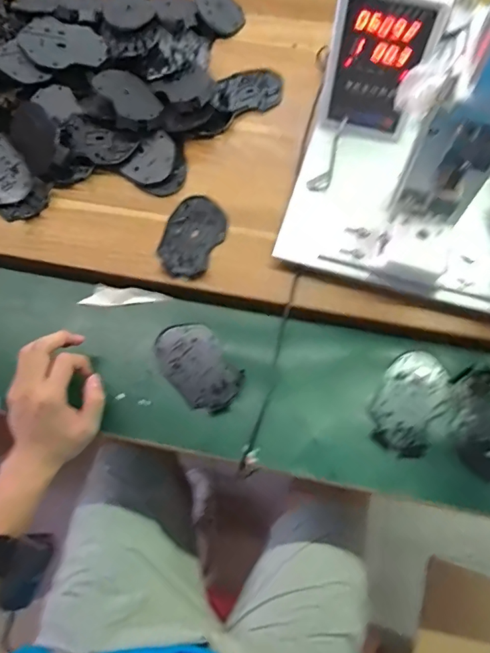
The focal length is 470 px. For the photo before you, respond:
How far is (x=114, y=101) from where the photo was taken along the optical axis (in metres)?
0.597

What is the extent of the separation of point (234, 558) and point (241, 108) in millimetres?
934

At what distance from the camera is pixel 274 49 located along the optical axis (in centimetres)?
71.4

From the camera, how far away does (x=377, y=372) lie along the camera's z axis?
546mm

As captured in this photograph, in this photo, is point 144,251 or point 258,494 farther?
point 258,494

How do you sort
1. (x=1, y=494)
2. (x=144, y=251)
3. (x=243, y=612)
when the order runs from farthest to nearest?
(x=243, y=612)
(x=144, y=251)
(x=1, y=494)

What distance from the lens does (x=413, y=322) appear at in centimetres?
54.6

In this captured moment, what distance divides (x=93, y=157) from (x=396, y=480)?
20.98 inches

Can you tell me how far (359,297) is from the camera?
1.836 ft

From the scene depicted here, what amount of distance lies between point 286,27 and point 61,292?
1.762 ft

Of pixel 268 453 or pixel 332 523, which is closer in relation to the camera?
pixel 268 453

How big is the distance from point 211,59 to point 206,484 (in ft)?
2.974

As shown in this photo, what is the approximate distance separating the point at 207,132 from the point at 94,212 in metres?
0.187

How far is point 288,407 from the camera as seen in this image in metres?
0.529

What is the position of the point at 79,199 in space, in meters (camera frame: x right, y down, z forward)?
(-0.212, -0.163, 0.610)

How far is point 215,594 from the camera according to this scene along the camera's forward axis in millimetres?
1062

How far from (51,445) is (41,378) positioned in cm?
7.2

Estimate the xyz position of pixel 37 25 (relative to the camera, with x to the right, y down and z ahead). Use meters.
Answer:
(-0.285, -0.414, 0.654)

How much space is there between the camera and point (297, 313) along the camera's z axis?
1.822 ft

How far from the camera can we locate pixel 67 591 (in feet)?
2.019

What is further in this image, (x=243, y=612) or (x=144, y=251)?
(x=243, y=612)

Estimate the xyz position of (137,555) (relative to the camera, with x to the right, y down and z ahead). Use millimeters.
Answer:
(-143, 305, 632)

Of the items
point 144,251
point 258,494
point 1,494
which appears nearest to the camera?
point 1,494
